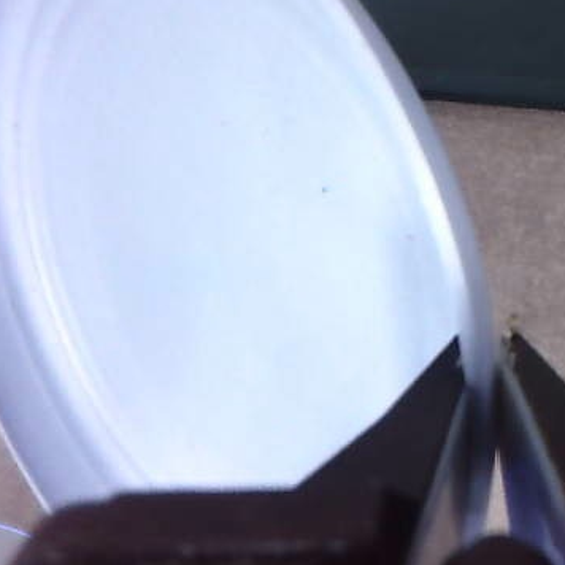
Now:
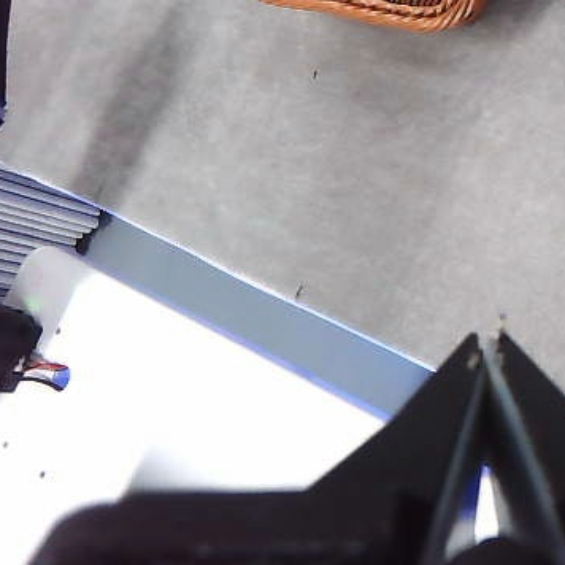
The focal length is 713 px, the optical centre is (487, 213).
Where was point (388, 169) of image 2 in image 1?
hidden
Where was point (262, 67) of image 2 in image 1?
out of view
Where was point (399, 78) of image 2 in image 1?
hidden
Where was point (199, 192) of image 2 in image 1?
out of view
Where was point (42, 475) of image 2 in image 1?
out of view
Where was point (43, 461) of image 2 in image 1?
out of view
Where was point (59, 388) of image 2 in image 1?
out of view
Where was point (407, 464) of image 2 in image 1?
on the gripper
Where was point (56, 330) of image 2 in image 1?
out of view
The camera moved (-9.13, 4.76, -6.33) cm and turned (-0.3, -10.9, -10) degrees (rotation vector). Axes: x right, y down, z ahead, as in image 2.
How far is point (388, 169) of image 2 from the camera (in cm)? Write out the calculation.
Same point in image 1: hidden, so can't triangulate
Depth: about 47.3 cm
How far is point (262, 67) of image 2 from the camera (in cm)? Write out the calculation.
Same point in image 1: out of view, so can't triangulate
Depth: about 54.1 cm
